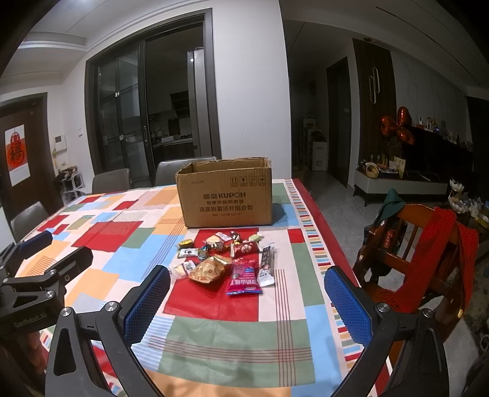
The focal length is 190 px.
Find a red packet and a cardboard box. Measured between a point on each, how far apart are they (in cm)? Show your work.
Red packet: pixel (244, 280), depth ≈ 29.8 cm
Cardboard box: pixel (227, 195), depth ≈ 44.6 cm
Offset across the image ≈ 15.8 cm
Depth offset = 44.6 - 29.8 = 14.8 cm
Total distance = √(offset across the image² + depth offset²) = √(15.8² + 14.8²) = 21.6 cm
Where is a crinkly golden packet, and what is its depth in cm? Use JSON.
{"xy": [209, 269], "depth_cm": 30.9}
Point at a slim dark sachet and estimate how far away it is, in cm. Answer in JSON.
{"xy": [266, 264], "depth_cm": 33.2}
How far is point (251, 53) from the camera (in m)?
1.13
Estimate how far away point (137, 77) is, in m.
1.27
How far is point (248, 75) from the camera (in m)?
1.23
